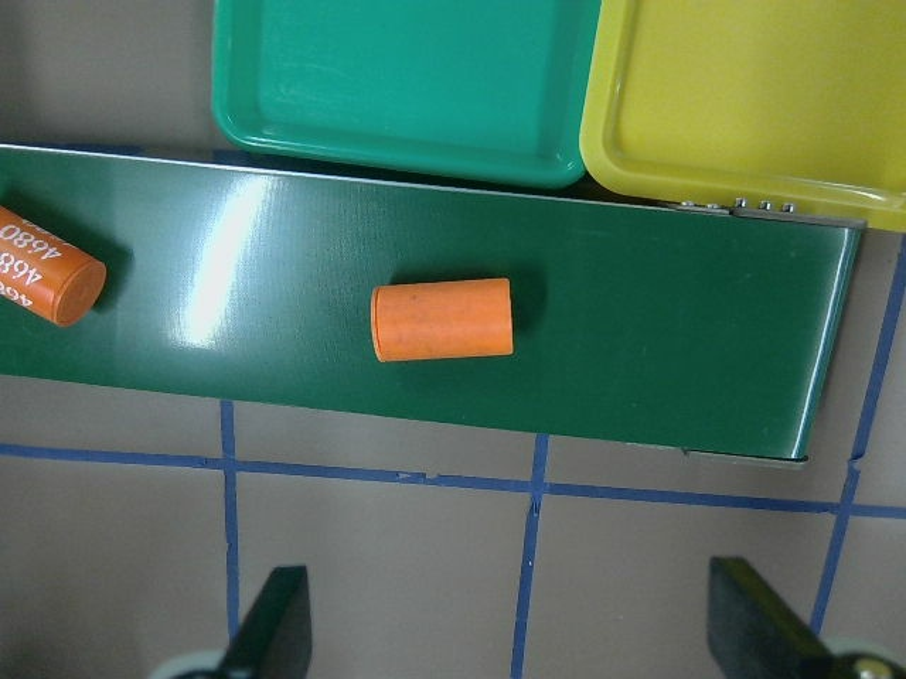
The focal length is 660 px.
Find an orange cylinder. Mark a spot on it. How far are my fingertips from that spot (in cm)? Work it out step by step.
Where the fingertips would meet: pixel (504, 576), depth ≈ 16.0 cm
Orange cylinder: pixel (457, 318), depth ≈ 37.6 cm
Ahead = object depth - fingertip depth = 37.6 - 16.0 = 21.6 cm
Right of the fingertips ≈ -1.1 cm
Down from the fingertips ≈ -6.9 cm
Distance = sqrt(ahead^2 + right^2 + down^2) = sqrt(21.6^2 + (-1.1)^2 + (-6.9)^2) = 22.7 cm
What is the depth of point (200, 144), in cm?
46.2
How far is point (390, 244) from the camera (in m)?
0.40
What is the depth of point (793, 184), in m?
0.44
